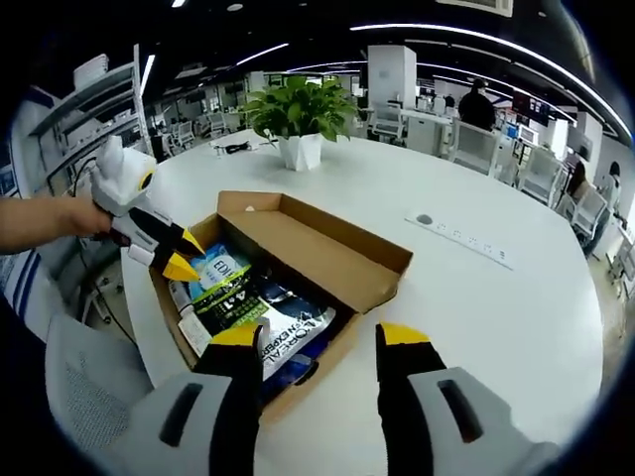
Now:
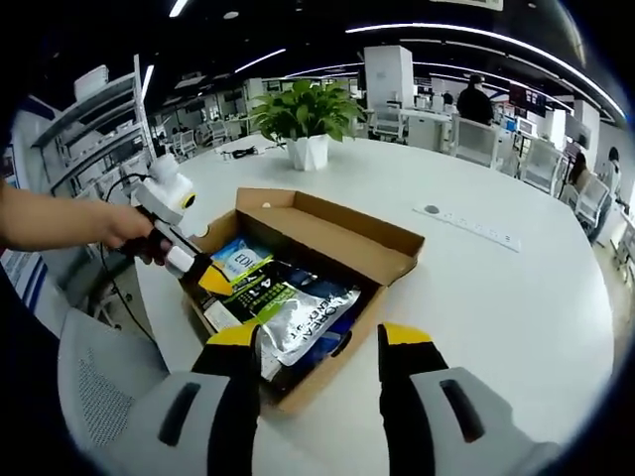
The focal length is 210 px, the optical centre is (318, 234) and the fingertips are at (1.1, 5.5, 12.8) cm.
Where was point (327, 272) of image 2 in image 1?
[303, 289]
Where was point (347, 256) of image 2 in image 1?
[326, 272]
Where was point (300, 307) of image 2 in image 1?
[271, 326]
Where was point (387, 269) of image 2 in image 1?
[367, 290]
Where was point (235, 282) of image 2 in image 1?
[211, 291]
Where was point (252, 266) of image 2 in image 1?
[230, 275]
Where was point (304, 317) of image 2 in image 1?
[273, 338]
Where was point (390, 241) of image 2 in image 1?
[376, 255]
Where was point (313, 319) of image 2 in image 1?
[282, 341]
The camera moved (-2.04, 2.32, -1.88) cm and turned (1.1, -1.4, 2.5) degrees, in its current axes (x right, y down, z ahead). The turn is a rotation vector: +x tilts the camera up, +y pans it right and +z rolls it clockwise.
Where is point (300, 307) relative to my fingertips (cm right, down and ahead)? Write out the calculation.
Match in image 1: (271, 326)
Lens distortion: too large to triangulate
Depth ≈ 22.1 cm
Right of the camera ≈ -2.0 cm
Down from the camera ≈ 8.1 cm
From the fingertips = (right, down, depth) - fingertips = (-2.0, 8.1, 22.1) - (1.1, 5.5, 12.8) = (-3.1, 2.6, 9.3) cm
Between the fingers? no
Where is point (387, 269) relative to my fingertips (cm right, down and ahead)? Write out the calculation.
Match in image 1: (367, 290)
Lens distortion: too large to triangulate
Depth ≈ 25.0 cm
Right of the camera ≈ 8.7 cm
Down from the camera ≈ 4.3 cm
From the fingertips = (right, down, depth) - fingertips = (8.7, 4.3, 25.0) - (1.1, 5.5, 12.8) = (7.6, -1.2, 12.2) cm
Between the fingers? no
